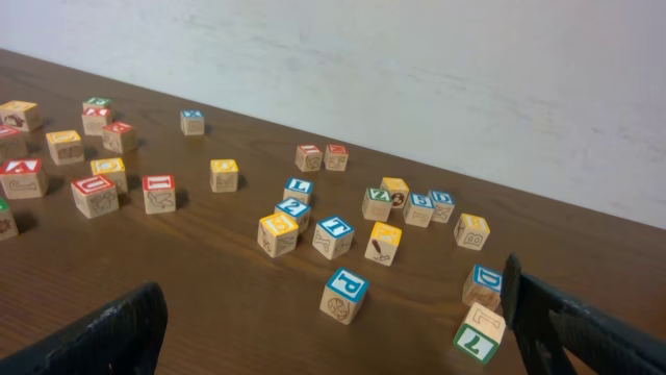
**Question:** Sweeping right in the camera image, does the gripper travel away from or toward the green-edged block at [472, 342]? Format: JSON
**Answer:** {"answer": "toward"}

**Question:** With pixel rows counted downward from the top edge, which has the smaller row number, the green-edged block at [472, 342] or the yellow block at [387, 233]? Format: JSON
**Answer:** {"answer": "the yellow block"}

